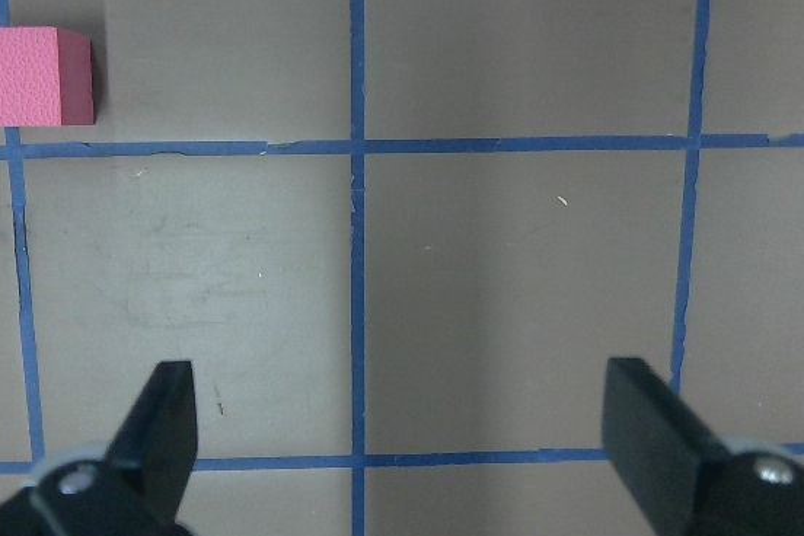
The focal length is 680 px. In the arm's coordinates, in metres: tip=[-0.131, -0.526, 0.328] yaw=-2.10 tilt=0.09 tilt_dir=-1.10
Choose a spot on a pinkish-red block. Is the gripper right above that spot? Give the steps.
Pinkish-red block: pixel (25, 76)
Where the gripper would land: (355, 198)
Offset right in the image ~ -0.199 m
Offset up in the image ~ 0.085 m
Image right, in the arm's axes = (cos(yaw), sin(yaw)) = (cos(-2.10), sin(-2.10)) = (-0.505, -0.863)
Image up, in the arm's axes = (-sin(yaw), cos(yaw)) = (0.863, -0.505)
Move = offset right * image right + offset up * image up = -0.199 * (-0.505, -0.863) + 0.085 * (0.863, -0.505) = (0.174, 0.129) m
Target = tip + move = (-0.131, -0.526) + (0.174, 0.129) = (0.043, -0.397) m
Length of the move = sqrt(0.174**2 + 0.129**2) = 0.217 m
Lined up (within 0.02 m)? 0.217 >= 0.02, so no
